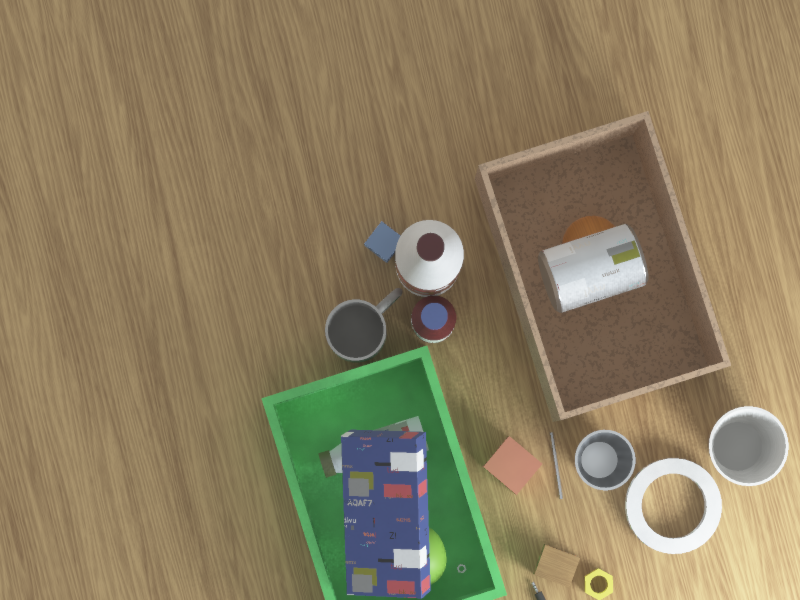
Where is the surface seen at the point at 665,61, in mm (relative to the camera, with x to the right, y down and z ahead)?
(314, -282, 3439)

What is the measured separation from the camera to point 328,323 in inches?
131.72

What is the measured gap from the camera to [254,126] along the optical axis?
343.4 cm

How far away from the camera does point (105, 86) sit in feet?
11.276

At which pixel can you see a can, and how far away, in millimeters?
(593, 268), 3277 millimeters

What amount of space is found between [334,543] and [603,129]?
0.583 metres

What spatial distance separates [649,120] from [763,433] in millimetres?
404

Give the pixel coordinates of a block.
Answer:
(512, 465)

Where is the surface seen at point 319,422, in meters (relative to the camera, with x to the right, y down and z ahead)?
(-0.094, 0.144, 3.413)

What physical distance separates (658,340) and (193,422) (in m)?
0.554

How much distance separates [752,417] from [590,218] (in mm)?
296

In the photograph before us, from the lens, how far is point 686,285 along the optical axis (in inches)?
132.70

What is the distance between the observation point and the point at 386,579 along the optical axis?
330.4 centimetres

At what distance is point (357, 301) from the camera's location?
10.981 feet

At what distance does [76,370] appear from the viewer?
11.217 feet

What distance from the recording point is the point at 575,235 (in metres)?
3.360
